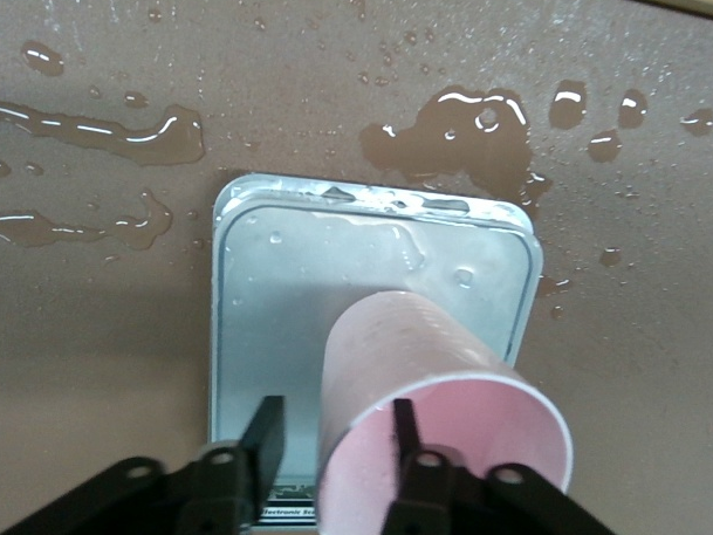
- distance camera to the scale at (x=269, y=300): 7.5in
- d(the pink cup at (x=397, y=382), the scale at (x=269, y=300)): 3.4in
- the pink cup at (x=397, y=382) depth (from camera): 4.7in
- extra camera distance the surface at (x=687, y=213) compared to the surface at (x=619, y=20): 1.5in
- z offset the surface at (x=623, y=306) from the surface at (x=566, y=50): 2.1in
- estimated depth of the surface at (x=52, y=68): 7.3in
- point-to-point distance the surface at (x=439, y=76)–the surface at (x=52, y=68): 6.4in
